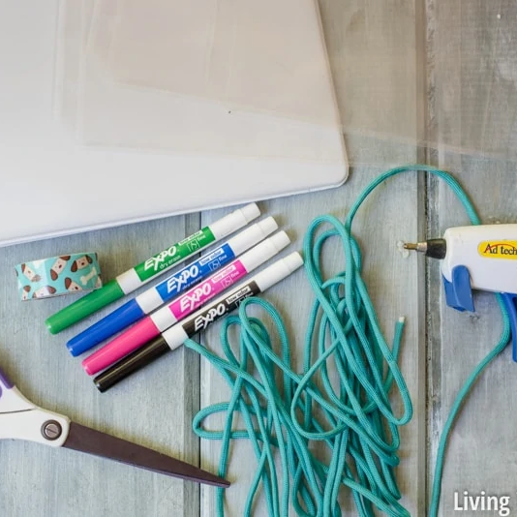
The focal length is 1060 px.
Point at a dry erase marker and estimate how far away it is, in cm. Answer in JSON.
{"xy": [151, 269], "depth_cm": 61.2}
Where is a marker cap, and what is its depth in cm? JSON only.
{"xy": [106, 327], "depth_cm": 60.9}
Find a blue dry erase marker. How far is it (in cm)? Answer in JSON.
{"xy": [169, 287], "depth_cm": 61.1}
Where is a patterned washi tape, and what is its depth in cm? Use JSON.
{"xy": [58, 276], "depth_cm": 58.9}
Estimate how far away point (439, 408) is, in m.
0.61
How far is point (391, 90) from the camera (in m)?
0.62
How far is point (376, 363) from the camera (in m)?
0.60
